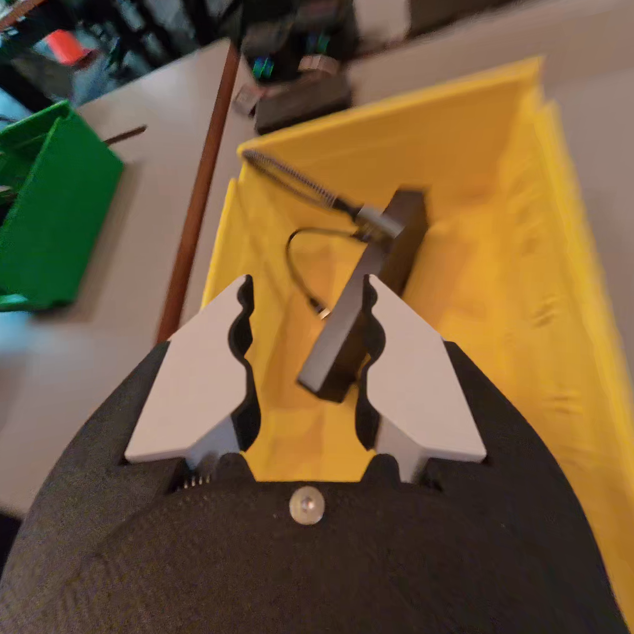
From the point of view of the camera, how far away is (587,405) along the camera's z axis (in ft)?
0.42

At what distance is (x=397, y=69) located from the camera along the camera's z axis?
0.35 m

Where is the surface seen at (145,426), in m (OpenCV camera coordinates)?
(-0.039, 0.025, 0.067)

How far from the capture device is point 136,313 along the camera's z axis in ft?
1.20

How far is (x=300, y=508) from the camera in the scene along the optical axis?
5.3 cm

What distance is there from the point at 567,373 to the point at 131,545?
17.8cm

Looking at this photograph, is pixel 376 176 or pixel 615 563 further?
pixel 376 176

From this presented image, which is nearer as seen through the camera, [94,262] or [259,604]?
[259,604]

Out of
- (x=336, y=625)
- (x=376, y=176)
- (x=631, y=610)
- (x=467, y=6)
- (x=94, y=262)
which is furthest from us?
(x=94, y=262)

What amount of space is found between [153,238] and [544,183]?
426 mm

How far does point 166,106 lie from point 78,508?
0.65 meters

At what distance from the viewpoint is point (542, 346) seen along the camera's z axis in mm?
168

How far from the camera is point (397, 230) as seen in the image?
7.13 inches

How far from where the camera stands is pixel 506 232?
216 millimetres

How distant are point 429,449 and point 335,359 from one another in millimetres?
132

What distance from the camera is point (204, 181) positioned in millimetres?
404

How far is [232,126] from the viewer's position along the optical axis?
42.5cm

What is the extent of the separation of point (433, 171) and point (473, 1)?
29.3 centimetres

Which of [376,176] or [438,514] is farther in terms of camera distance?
[376,176]

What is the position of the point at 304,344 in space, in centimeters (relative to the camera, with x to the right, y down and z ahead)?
(-1.2, 2.5, 27.7)

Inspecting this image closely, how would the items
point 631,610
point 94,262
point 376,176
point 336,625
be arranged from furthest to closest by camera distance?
point 94,262
point 376,176
point 631,610
point 336,625

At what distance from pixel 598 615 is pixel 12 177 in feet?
2.54

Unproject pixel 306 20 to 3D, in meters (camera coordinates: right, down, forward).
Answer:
(-0.013, -0.375, 0.355)
